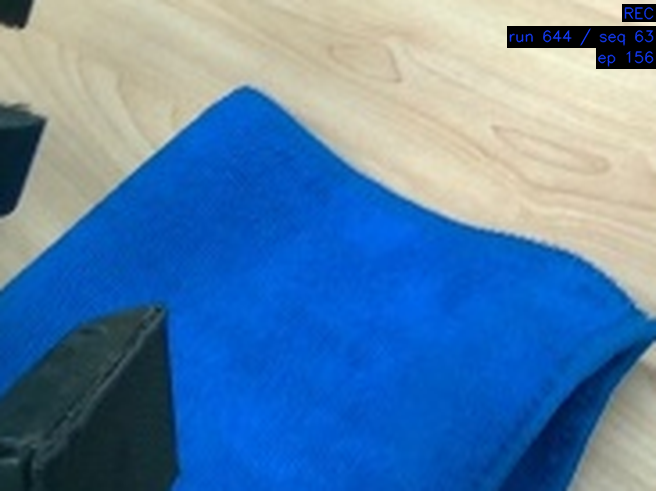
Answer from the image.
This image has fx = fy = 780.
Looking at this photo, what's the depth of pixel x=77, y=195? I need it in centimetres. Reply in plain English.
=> From the viewpoint of this photo, pixel x=77, y=195 is 24.7 cm away.
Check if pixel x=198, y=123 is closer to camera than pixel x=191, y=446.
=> Nope
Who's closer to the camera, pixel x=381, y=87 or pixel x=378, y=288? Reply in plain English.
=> Depth-wise, of pixel x=381, y=87 and pixel x=378, y=288, the nearer is pixel x=378, y=288.
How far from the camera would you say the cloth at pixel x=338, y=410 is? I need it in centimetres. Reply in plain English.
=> In this image, the depth of the cloth at pixel x=338, y=410 is roughly 17.8 cm.
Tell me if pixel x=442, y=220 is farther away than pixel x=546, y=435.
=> Yep
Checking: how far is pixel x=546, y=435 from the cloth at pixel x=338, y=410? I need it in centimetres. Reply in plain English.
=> Going straight from pixel x=546, y=435 to the cloth at pixel x=338, y=410 covers 4.7 cm.
